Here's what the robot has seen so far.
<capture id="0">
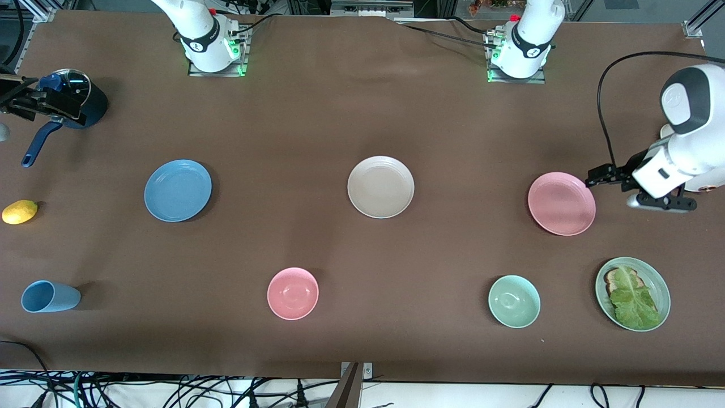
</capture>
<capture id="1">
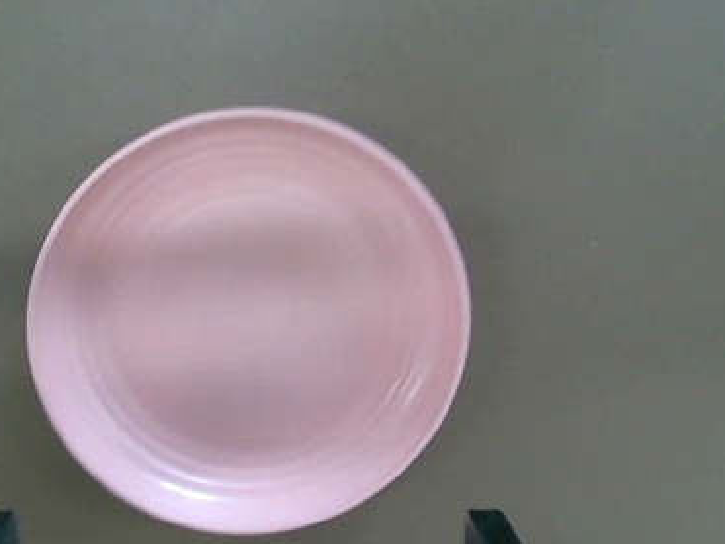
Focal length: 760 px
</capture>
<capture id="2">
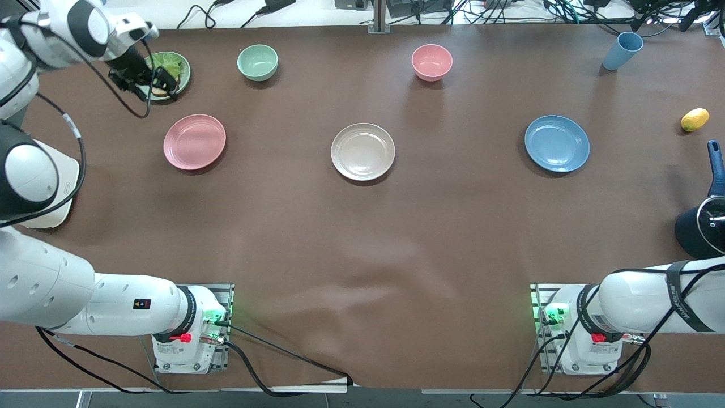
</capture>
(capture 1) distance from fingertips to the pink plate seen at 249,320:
202 millimeters
